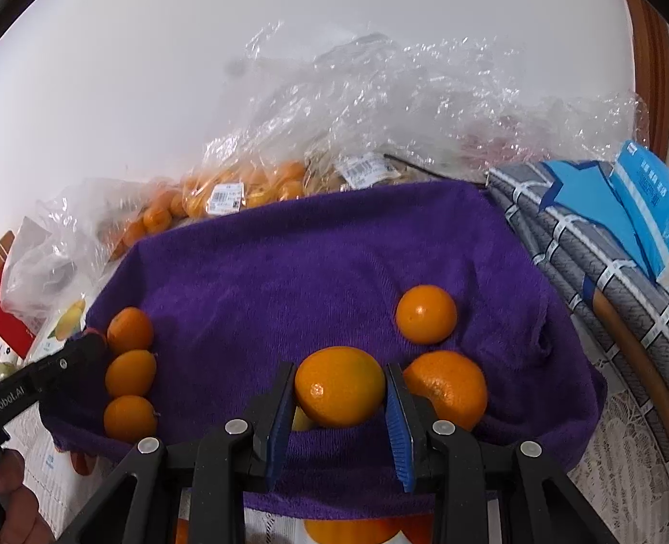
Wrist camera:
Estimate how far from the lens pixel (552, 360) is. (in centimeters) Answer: Roughly 10.6 centimeters.
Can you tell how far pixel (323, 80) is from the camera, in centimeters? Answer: Looks like 30.2 centimeters.
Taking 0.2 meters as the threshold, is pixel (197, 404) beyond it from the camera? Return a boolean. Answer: false
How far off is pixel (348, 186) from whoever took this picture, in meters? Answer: Looks like 0.266 meters.
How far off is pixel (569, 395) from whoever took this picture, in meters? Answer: Pixel (569, 395) sits about 0.088 meters away.
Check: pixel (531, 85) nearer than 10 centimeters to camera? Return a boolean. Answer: false
